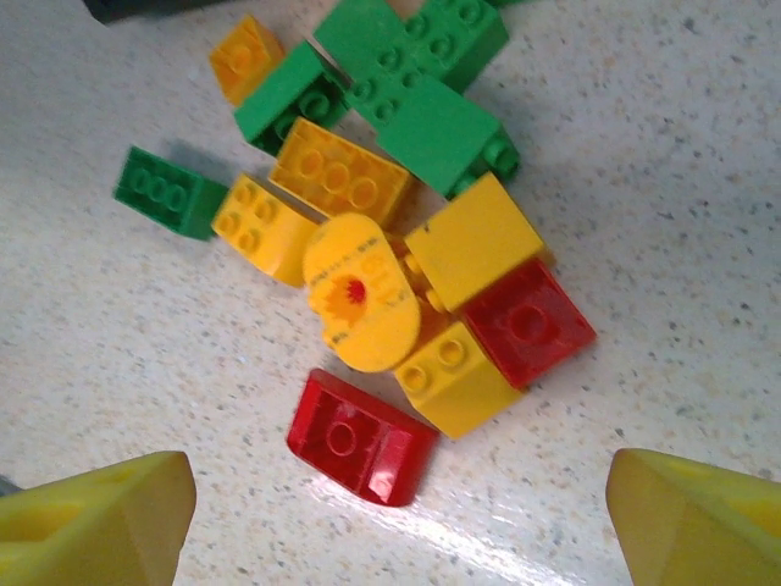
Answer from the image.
**If I slice the image with a vertical cut through the gripper, which piece, right or left, would not contain the green lego at (183, 200)?**
right

**From the camera's perspective, is 'to the left of the green lego at (183, 200)' a wrong description of where the yellow brick at (332, 173) is?**
yes

